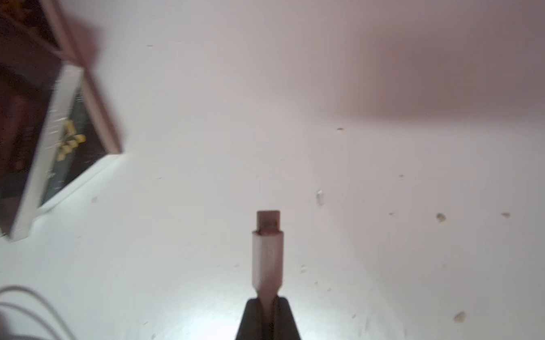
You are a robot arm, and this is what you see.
The range from the camera to the surface at (441, 313) is 15.6 cm.
The 3D distance between the surface at (269, 5) and the surface at (324, 167) comes to 10.1 cm.
The camera is separated from the surface at (501, 274) by 14.7 cm.
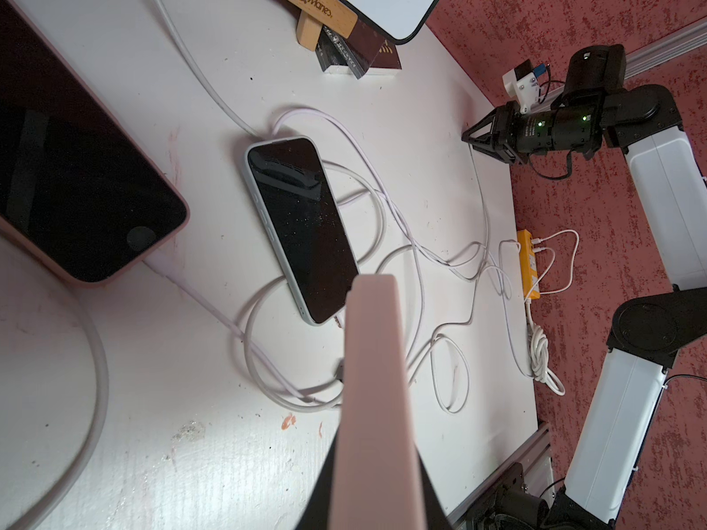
The range from the camera to the surface at (50, 324) is 16.5 cm.
The 3D distance between the surface at (89, 61) and the surface at (457, 235) comes to 45.2 cm.
The camera is separated from the surface at (574, 415) by 63.4 cm.
